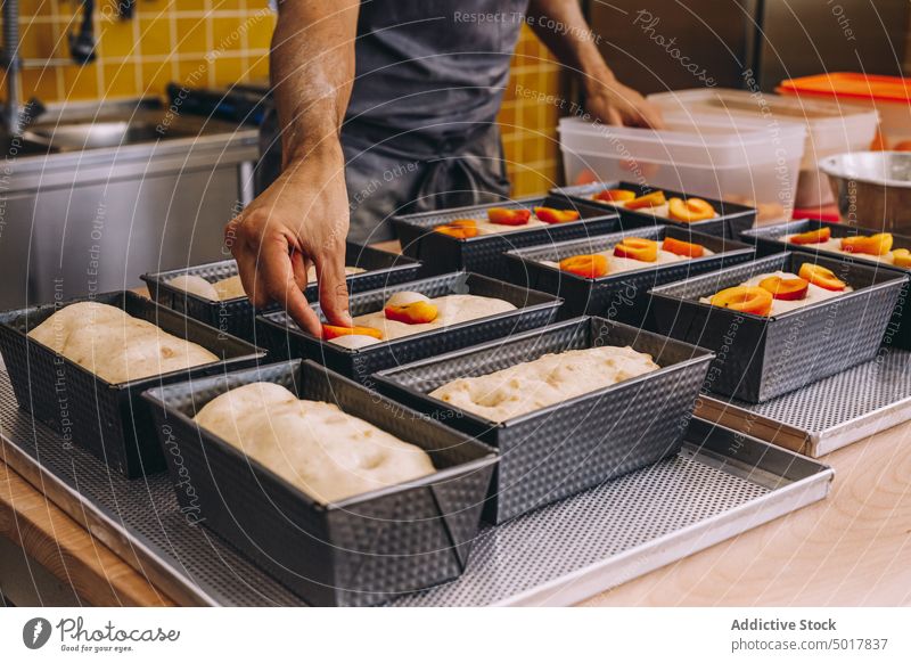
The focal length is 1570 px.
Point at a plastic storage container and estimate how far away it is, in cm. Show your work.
Position in the image: (694, 158)
Edge pixels: (561, 145), (798, 168)
Size in the image = sqrt((798 - 561)^2 + (168 - 145)^2) = 238 px
Real size: about 27.6 cm
Depth = focal length * real size / size in the image = 1570 * 27.6 / 238 = 182.1 cm
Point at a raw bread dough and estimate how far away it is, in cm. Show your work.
Position in the image: (312, 443)
Edge pixels: (205, 407), (435, 471)
Size in the image = sqrt((435 - 205)^2 + (471 - 407)^2) = 239 px
Real size: about 16.2 cm
Depth = focal length * real size / size in the image = 1570 * 16.2 / 239 = 106.4 cm
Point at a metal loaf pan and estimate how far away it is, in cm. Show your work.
Position in the image: (333, 531)
Edge pixels: (162, 439), (473, 538)
Size in the image = sqrt((473 - 162)^2 + (538 - 439)^2) = 326 px
Real size: about 21.5 cm
Depth = focal length * real size / size in the image = 1570 * 21.5 / 326 = 103.5 cm
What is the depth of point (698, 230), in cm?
159.0
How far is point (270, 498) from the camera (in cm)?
101.4
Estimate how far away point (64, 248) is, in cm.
220.6
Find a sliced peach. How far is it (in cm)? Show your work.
Position in the image: (745, 300)
Edge pixels: (712, 297), (771, 302)
Size in the image = sqrt((771 - 712)^2 + (302 - 297)^2) = 59 px
Real size: about 5.0 cm
Depth = focal length * real size / size in the image = 1570 * 5.0 / 59 = 133.1 cm
